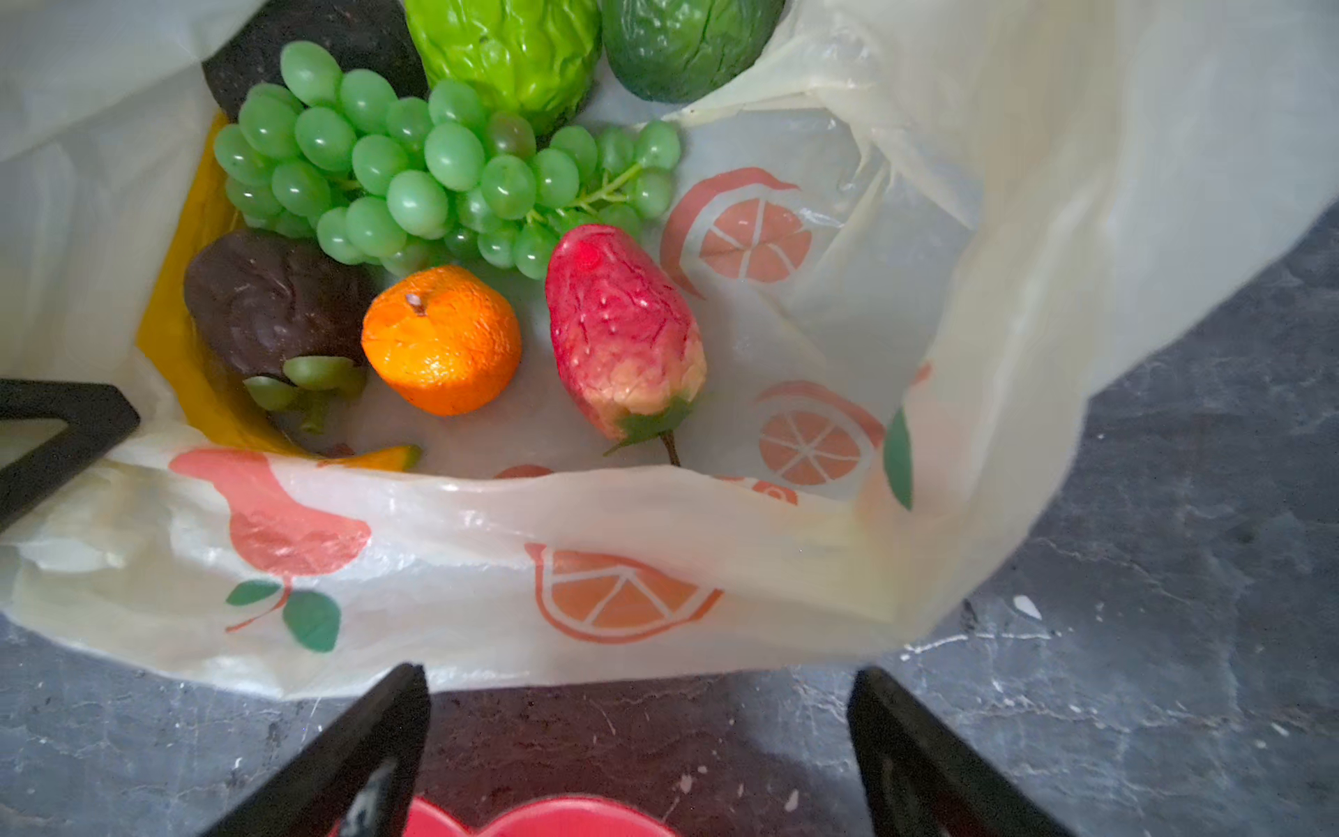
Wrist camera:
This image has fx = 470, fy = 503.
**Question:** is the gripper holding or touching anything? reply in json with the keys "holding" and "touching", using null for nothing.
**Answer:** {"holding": null, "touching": null}

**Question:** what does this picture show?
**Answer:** an open, pale plastic bag with fruit prints on it holds several pieces of what looks like fake fruit, seen from above on a dark marbled surface.

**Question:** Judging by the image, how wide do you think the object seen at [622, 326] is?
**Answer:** 47 mm.

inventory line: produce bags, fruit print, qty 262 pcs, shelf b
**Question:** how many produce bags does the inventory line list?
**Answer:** 262 pcs

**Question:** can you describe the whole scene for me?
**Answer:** a whitish plastic bag printed with orange slices and pears lies open on a dark grey marbled surface. inside are a bunch of green grapes, an orange fruit, a pinkish-red fruit with a stem, a dark purplish-brown fruit, something long and yellow, and a few green and dark items near the top. two black gripper fingers poke in from the bottom, with part of something red between them.

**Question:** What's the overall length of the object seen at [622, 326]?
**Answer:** 72 mm.

